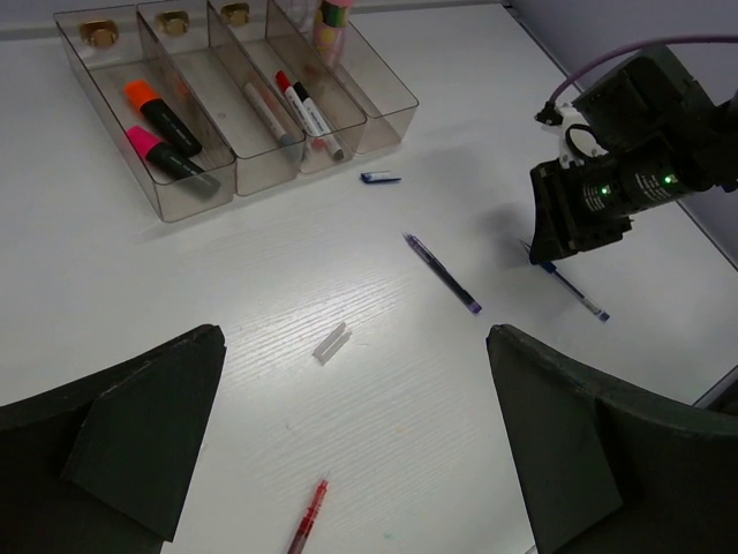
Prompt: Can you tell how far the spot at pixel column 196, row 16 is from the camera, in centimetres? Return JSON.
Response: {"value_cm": 52.4}

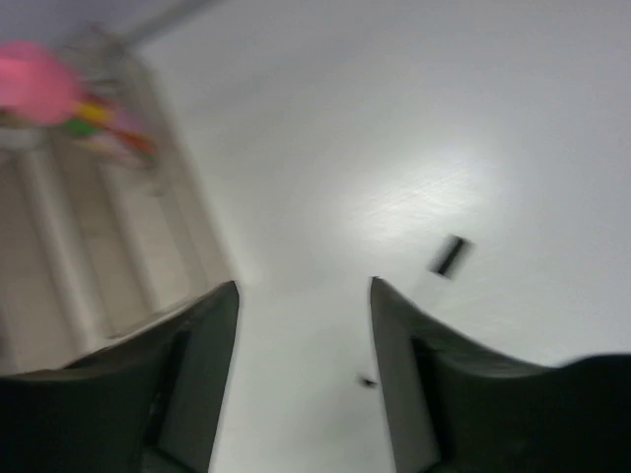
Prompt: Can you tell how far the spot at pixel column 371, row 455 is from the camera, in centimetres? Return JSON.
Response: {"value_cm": 26.7}

